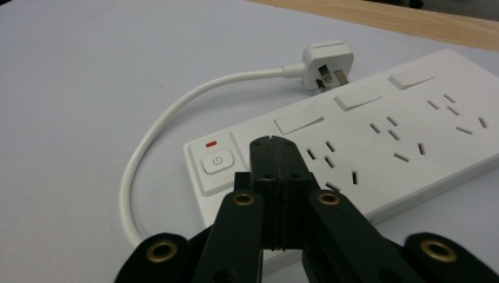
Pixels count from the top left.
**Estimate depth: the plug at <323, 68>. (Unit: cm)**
approximately 19.3 centimetres

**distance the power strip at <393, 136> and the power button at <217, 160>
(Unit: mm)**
approximately 106 millimetres

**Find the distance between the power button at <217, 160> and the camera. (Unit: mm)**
approximately 150 millimetres

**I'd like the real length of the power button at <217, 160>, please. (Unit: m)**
approximately 0.017 metres

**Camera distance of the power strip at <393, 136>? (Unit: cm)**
approximately 15.1 centimetres

